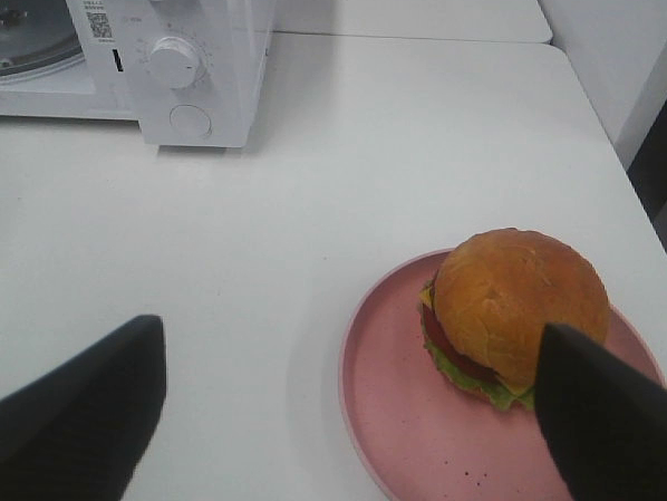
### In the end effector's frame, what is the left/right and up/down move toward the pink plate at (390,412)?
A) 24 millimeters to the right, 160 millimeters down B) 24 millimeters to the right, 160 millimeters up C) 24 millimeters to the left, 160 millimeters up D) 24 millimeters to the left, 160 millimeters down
A

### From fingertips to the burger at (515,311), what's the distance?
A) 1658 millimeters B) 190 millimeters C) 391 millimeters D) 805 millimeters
B

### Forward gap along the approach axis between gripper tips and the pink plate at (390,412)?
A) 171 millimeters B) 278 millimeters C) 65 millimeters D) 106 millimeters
A

